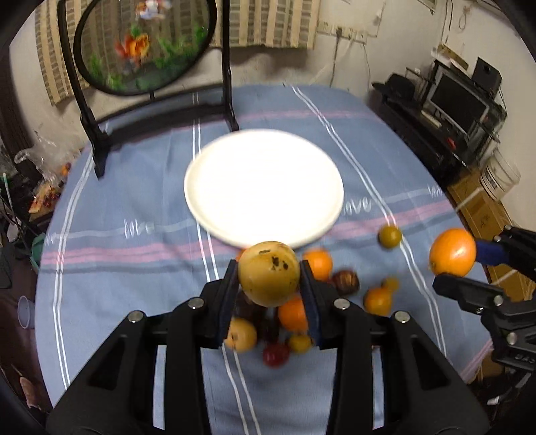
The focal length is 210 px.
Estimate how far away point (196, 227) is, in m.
0.294
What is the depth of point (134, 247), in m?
0.269
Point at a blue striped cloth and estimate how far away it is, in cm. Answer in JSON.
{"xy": [117, 268], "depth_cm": 24.5}
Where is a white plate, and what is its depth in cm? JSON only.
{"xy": [214, 214], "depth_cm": 30.0}
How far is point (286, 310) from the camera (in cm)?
21.0
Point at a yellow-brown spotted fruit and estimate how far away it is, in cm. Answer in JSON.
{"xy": [269, 273], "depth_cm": 9.9}
